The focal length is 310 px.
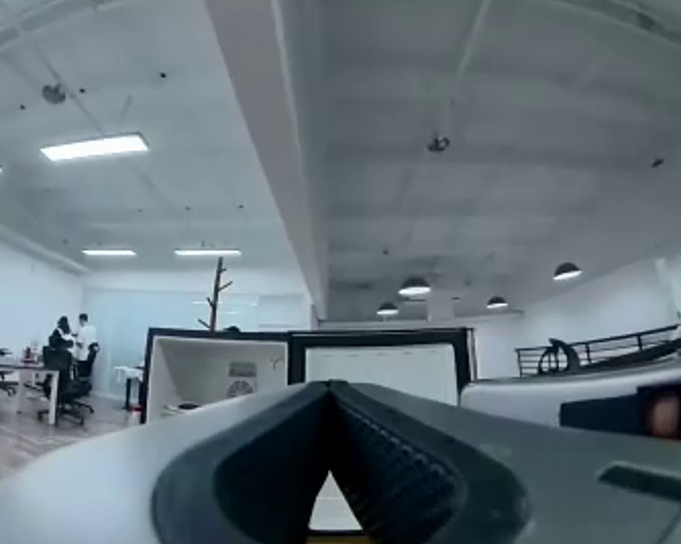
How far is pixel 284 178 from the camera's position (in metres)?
1.691

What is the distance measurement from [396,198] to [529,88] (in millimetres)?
2591

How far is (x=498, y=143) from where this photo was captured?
3.460 metres

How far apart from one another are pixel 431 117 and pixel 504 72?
903 mm

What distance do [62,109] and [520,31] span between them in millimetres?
4824

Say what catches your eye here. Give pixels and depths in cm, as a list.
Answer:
- fridge (211,371): 90.3 cm

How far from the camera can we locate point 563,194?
4.610 metres

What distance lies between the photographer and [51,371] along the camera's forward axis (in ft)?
9.256

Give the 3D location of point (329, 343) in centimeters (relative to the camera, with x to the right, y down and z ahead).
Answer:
(-2.4, 15.9, 68.0)

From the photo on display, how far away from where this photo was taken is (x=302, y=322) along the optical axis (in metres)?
5.872

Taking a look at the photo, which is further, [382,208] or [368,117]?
[382,208]

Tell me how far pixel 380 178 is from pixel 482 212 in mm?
2251

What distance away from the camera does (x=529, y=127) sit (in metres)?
3.136

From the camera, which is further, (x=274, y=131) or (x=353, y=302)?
(x=353, y=302)

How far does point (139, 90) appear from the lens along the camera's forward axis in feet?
8.136

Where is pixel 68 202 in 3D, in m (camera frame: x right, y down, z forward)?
(-4.985, -1.164, 4.378)

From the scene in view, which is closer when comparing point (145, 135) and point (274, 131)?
point (274, 131)

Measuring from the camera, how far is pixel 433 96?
278.8 cm
